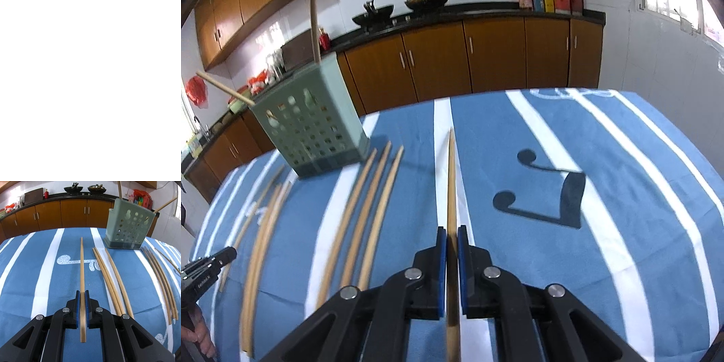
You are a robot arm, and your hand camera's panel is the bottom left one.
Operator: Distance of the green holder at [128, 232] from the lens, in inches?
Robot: around 8.0 inches
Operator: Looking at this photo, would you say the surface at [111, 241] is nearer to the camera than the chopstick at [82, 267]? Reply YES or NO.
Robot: NO
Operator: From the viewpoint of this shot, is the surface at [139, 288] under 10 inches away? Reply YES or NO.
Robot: YES
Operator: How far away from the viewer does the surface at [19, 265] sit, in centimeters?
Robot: around 16.5 centimeters
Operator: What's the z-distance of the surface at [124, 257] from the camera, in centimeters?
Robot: around 22.0 centimeters
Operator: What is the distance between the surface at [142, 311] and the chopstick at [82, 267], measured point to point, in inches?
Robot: around 5.7 inches
